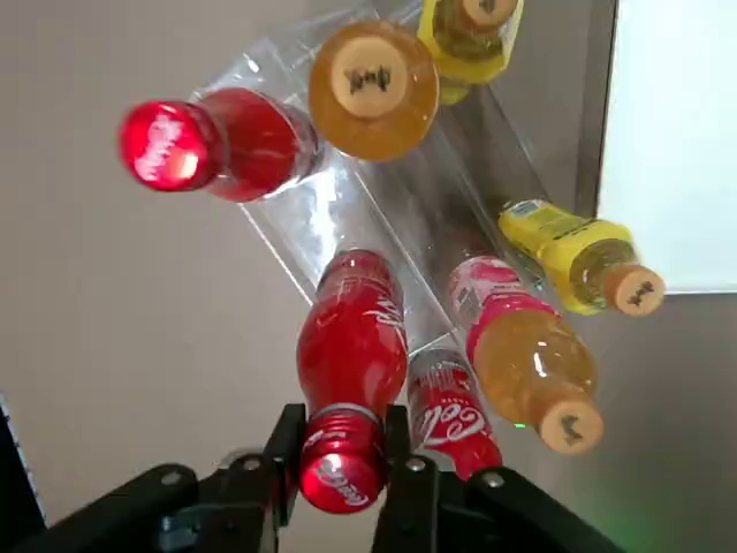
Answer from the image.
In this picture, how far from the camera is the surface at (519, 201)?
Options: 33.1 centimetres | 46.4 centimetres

46.4 centimetres

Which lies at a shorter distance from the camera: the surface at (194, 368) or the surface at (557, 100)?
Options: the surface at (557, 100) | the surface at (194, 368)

the surface at (557, 100)

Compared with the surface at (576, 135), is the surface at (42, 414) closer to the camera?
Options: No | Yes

No

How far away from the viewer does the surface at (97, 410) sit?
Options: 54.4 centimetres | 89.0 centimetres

54.4 centimetres

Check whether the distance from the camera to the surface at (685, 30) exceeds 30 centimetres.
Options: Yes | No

Yes

